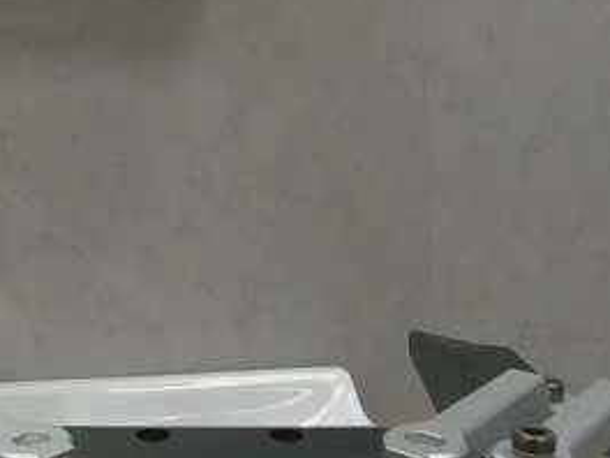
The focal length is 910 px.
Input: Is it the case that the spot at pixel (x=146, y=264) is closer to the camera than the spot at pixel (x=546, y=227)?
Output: Yep.
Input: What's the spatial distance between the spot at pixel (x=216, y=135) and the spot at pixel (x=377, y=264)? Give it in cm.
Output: Around 16.7 cm.
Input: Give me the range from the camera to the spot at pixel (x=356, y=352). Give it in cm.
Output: Around 74.4 cm.
